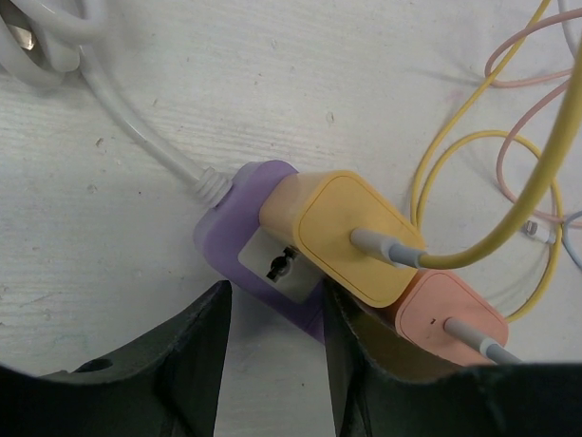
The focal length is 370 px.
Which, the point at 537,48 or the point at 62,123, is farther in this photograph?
the point at 537,48

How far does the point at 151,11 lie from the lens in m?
0.148

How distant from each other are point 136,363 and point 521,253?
226 millimetres

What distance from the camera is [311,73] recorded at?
17.0cm

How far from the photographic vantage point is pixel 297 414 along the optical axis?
0.598 ft

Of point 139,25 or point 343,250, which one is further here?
point 139,25

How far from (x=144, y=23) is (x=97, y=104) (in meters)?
0.037

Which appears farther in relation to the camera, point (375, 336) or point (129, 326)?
point (129, 326)

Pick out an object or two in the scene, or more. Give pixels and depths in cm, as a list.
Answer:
- purple socket strip (220,247): 13.7 cm

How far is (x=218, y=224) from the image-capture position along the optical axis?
0.447 ft

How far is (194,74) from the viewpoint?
0.507 ft

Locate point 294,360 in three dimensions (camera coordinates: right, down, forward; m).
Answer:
(0.002, 0.069, 0.179)

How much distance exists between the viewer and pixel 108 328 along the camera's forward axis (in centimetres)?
15.2

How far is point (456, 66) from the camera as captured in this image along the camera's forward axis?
19.5cm

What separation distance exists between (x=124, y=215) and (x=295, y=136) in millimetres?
81

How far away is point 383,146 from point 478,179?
0.211ft

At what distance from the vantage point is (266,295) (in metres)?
0.143

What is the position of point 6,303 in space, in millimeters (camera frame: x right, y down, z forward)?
(-108, 32, 140)
